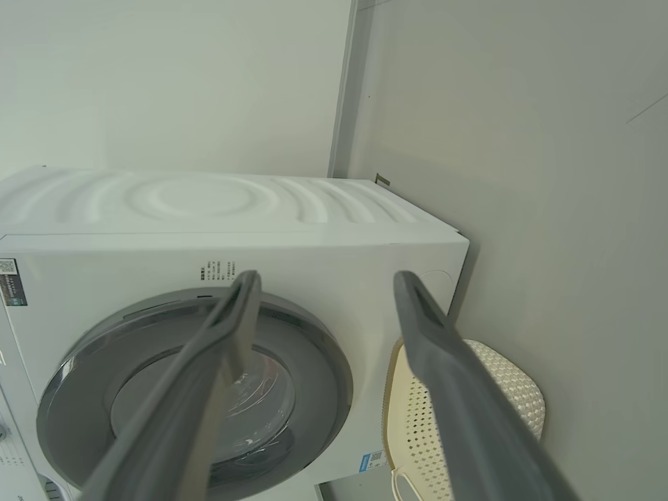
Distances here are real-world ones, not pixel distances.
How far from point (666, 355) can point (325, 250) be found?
40.3cm

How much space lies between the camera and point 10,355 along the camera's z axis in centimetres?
42.4

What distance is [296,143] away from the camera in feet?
3.29

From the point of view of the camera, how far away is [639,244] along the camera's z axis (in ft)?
1.30

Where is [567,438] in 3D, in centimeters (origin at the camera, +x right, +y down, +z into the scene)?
(30.9, 24.8, 44.5)

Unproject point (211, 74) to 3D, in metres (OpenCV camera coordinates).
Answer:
(-0.309, -0.445, 0.872)

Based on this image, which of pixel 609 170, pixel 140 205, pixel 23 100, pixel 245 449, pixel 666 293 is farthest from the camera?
pixel 23 100

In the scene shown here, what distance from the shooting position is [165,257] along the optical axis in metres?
0.44

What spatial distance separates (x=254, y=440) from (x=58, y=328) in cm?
40.1

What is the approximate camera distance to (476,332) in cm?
63.0

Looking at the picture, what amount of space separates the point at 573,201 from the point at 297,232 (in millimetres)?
384

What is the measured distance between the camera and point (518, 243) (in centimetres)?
56.3

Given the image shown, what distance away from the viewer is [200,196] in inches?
24.62

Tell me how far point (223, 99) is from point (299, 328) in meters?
0.70

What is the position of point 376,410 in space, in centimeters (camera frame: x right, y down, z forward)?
(8.2, 30.9, 65.2)

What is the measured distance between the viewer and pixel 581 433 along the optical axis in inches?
16.81

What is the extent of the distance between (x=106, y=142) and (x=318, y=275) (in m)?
0.73

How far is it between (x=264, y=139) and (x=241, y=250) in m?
0.60

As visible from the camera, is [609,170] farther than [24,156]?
No

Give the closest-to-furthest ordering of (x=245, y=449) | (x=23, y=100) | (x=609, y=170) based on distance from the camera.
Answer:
(x=609, y=170) → (x=245, y=449) → (x=23, y=100)

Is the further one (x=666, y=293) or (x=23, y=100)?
(x=23, y=100)

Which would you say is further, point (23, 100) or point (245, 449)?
point (23, 100)

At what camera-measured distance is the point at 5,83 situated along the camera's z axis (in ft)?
2.43
